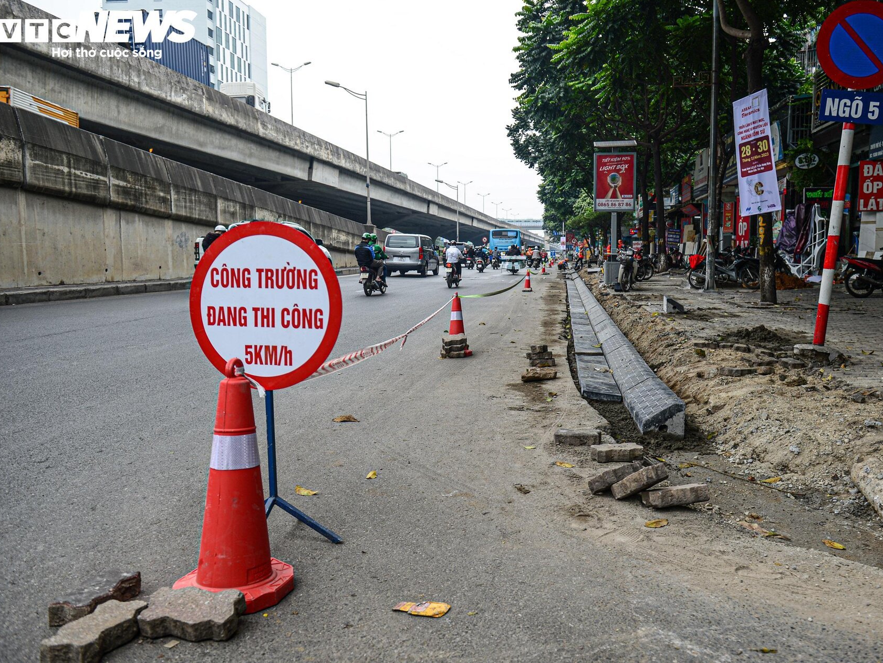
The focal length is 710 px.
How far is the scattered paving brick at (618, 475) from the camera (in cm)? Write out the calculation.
Endpoints: (589, 488), (640, 461)
Physical size ≈ 30.7 cm
Size in the image = √((640 - 589)² + (488 - 461)²) = 58 px
Distance from the camera = focal length · physical size / size in the image = 710 · 30.7 / 58 = 375.8 cm
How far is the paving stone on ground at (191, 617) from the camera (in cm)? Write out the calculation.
Endpoints: (138, 615), (238, 621)
Physical size ≈ 33.5 cm
Size in the image = √((238 - 138)² + (621 - 615)²) = 100 px
Distance from the camera = focal length · physical size / size in the image = 710 · 33.5 / 100 = 237.8 cm
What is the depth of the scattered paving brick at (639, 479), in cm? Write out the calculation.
Endpoints: (612, 494), (665, 468)
Physical size ≈ 30.6 cm
Size in the image = √((665 - 612)² + (494 - 468)²) = 59 px
Distance from the camera = focal length · physical size / size in the image = 710 · 30.6 / 59 = 368.2 cm
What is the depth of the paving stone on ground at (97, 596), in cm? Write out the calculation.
Endpoints: (48, 612), (140, 576)
Physical size ≈ 34.6 cm
Size in the image = √((140 - 48)² + (612 - 576)²) = 99 px
Distance from the camera = focal length · physical size / size in the image = 710 · 34.6 / 99 = 248.1 cm
